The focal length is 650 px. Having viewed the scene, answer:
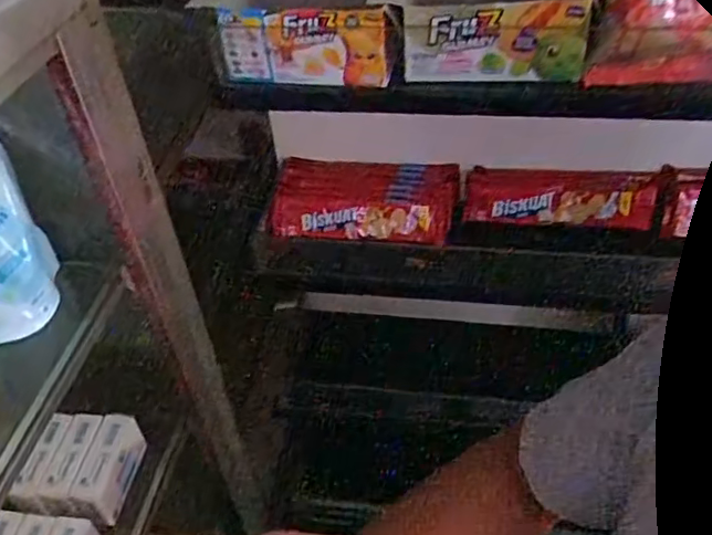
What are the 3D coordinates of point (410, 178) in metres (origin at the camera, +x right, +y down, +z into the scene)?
(0.063, -0.102, 0.747)

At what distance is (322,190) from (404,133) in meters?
0.157

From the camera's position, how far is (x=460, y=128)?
58.1cm

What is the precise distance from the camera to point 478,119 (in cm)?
54.9

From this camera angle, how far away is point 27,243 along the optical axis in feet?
1.681

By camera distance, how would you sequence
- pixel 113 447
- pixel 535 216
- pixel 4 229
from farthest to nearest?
pixel 535 216, pixel 113 447, pixel 4 229

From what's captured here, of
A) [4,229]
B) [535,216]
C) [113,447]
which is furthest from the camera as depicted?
[535,216]

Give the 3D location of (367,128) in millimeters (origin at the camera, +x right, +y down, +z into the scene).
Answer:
(11, -129, 602)

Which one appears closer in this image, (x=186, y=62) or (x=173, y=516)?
(x=186, y=62)

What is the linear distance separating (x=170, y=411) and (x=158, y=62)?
0.398 meters

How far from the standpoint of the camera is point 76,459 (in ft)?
2.081

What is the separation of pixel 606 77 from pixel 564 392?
421 mm

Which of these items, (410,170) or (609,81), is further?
(410,170)

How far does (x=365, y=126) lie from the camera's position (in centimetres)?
59.9

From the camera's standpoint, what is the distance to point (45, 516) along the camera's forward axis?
0.593m

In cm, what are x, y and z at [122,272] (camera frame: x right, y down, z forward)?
(-23.5, 0.5, 65.2)

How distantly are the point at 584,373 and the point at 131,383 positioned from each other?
54.2 cm

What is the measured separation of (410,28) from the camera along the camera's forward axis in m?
0.520

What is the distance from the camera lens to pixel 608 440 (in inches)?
30.62

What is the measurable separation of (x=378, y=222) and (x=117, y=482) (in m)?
0.378

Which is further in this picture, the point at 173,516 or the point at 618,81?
the point at 173,516

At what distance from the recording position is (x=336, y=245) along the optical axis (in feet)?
2.423

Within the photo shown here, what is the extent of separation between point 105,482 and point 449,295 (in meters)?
0.421
